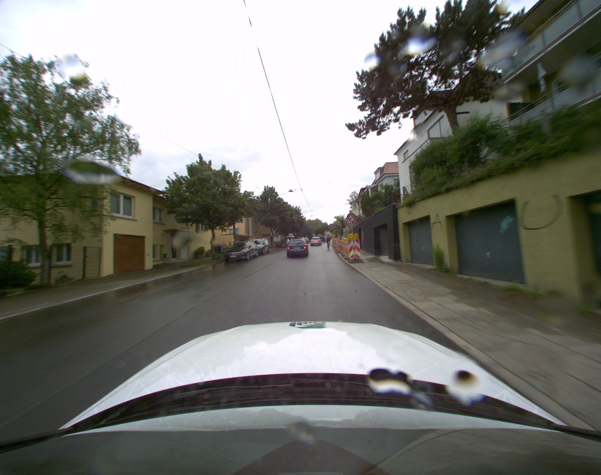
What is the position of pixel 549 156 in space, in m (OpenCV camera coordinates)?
(4.95, -1.59, 4.54)

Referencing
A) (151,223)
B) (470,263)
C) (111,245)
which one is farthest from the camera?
(151,223)

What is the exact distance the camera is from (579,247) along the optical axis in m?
4.35

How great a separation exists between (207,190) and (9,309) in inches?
485

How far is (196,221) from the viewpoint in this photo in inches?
676

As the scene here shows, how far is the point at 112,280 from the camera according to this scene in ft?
35.1

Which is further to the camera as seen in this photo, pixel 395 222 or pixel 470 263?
pixel 395 222

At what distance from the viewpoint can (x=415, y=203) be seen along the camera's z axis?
10534mm

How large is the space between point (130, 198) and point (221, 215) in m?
5.76

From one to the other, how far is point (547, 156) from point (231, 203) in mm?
16762

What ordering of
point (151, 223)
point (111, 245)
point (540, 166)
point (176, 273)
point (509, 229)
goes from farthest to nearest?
point (151, 223)
point (111, 245)
point (176, 273)
point (509, 229)
point (540, 166)

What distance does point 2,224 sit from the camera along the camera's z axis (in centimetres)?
1296

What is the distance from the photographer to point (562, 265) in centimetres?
447

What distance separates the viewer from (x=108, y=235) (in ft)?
41.9

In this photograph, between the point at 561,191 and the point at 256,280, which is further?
the point at 256,280

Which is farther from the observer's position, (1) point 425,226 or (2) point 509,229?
(1) point 425,226

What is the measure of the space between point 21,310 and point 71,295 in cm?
193

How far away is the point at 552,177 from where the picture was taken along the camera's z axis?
455 centimetres

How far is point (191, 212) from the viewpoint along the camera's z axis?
53.2 ft

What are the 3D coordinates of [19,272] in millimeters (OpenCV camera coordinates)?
(-11773, 1471, 9269)

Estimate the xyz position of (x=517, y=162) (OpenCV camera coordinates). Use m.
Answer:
(4.88, -1.66, 5.15)

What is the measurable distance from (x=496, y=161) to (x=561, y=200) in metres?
1.80

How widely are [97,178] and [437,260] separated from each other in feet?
53.0
